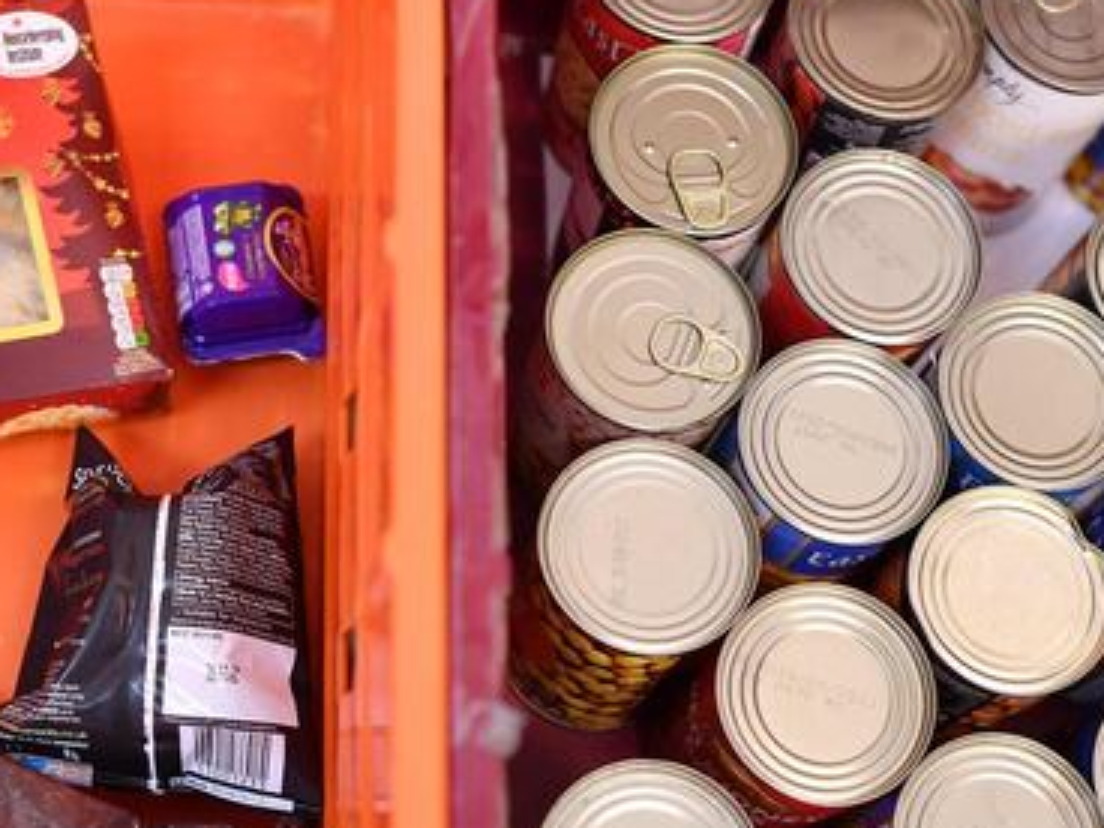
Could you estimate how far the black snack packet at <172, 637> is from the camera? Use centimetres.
Looks like 67.8 centimetres.

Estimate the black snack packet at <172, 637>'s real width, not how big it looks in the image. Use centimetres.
Around 10.9 centimetres, I'd say.

